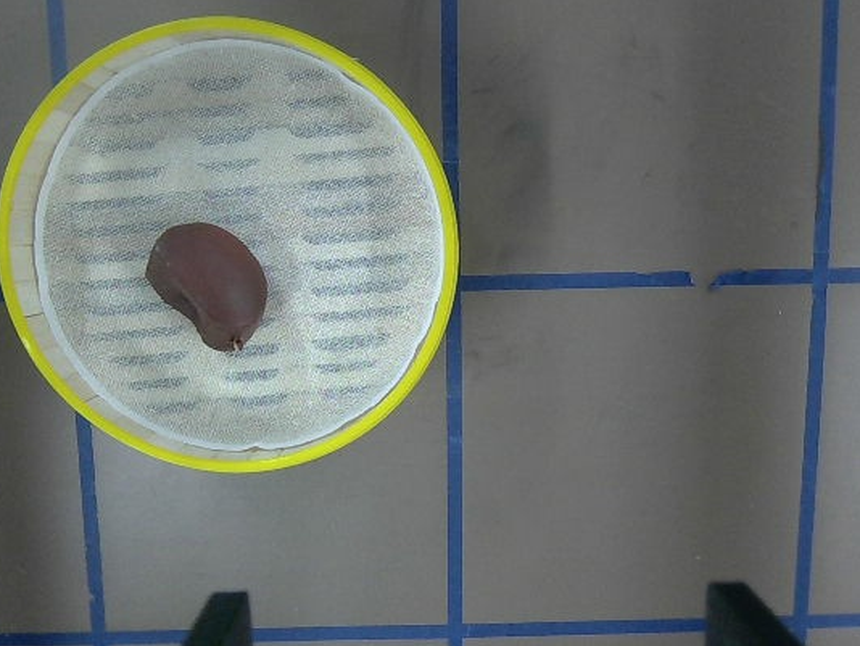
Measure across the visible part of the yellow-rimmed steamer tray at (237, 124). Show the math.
Physical size ~ 22.6 cm
Opposite edges: (227, 18), (227, 471)
Size in the image = 471 - 18 = 453 px
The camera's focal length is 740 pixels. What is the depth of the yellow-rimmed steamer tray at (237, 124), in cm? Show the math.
Distance = focal length * physical size / size in the image = 740 * 22.6 / 453 = 36.9 cm
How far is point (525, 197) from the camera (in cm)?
47.0
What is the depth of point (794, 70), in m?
0.461
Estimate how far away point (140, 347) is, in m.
0.401
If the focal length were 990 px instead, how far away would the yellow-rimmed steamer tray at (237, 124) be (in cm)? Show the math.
Distance = focal length * physical size / size in the image = 990 * 22.6 / 453 = 49.4 cm
